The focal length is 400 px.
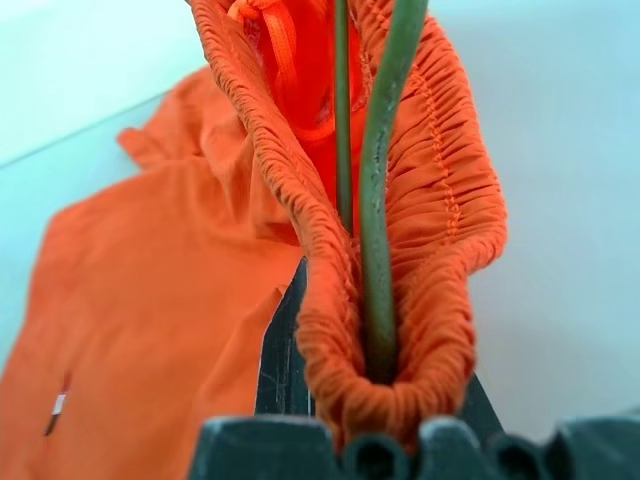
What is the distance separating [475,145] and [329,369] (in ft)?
0.195

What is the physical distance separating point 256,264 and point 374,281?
0.178 meters

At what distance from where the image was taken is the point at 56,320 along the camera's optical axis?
0.251 m

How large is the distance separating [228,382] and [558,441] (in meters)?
0.179

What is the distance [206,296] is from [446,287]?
193 mm

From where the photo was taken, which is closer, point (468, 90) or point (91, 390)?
point (468, 90)

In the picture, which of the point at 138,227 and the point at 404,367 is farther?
the point at 138,227

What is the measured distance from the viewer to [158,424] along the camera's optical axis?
0.201 metres

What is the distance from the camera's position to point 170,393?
0.686 feet

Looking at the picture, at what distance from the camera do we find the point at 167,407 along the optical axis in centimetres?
20.5

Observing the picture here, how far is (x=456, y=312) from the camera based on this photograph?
0.232 feet

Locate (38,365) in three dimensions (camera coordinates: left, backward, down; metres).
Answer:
(0.170, -0.237, 0.078)

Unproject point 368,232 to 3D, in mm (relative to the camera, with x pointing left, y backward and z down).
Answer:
(-10, -73, -1)

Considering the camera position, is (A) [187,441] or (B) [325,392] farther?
(A) [187,441]

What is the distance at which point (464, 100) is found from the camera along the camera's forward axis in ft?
0.306

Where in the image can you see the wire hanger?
(379,200)

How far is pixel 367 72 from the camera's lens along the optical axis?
0.111 metres

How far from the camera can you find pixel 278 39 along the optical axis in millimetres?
141
